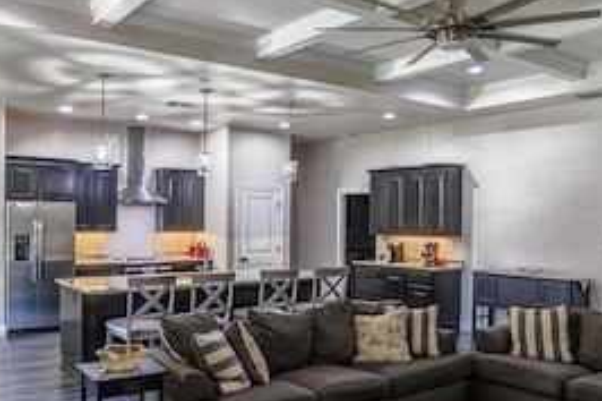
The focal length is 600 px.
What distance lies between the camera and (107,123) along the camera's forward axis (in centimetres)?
876

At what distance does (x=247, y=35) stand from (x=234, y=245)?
14.4 feet

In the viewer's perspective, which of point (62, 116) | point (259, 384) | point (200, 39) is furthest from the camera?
point (62, 116)

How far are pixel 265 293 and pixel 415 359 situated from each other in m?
2.16

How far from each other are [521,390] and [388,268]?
4.53 m

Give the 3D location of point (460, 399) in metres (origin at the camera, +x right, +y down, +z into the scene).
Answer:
(1.23, 1.54, 4.64)

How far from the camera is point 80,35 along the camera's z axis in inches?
182

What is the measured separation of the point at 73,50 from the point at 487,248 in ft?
19.2

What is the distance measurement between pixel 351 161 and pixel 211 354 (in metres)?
6.99

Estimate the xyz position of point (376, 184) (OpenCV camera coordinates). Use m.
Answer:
(1.17, -0.23, 9.46)

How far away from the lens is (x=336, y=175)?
35.2 feet

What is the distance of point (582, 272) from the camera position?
7.25m

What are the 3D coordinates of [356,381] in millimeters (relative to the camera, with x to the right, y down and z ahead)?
(371, 1227, 4050)

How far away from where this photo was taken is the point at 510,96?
727 centimetres

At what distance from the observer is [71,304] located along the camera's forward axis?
6.00 m

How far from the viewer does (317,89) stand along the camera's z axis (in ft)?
21.5

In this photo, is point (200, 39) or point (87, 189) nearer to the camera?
point (200, 39)

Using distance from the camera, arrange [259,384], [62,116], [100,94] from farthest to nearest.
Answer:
[62,116], [100,94], [259,384]

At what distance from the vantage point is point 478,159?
8.51 meters

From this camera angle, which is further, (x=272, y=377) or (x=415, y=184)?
(x=415, y=184)

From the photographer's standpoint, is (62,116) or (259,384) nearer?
(259,384)

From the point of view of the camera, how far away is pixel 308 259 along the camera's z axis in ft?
36.5

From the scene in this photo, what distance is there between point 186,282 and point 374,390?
2326 mm
